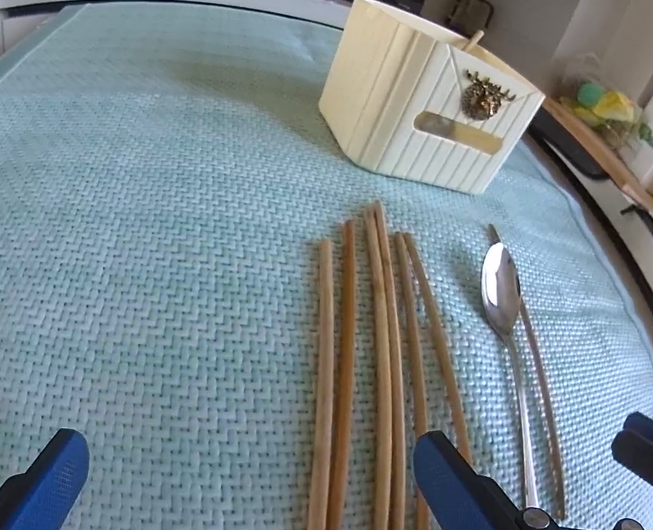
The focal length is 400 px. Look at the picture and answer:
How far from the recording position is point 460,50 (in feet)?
0.79

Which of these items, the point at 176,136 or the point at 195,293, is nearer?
the point at 195,293

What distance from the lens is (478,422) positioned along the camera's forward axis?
0.616 ft

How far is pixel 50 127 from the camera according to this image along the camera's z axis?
23.8 cm

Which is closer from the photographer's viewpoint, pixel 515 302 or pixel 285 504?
pixel 285 504

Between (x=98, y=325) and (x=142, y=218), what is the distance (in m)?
0.07

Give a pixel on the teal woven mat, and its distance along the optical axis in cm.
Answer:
(60,282), 16.0 cm

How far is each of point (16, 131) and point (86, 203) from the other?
12.0 centimetres

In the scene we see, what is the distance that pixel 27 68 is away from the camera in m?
0.29

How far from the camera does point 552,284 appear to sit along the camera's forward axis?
323 mm

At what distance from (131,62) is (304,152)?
22.3 centimetres

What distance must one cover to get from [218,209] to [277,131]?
121 millimetres

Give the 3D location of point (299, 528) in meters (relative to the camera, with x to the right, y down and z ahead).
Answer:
(-0.006, 0.099, 0.127)

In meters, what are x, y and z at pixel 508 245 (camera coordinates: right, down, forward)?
(0.161, -0.022, 0.324)

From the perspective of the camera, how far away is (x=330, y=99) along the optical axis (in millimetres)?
345

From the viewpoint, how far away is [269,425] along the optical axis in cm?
15.3

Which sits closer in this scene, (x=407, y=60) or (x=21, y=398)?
(x=21, y=398)

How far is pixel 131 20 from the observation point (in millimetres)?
450
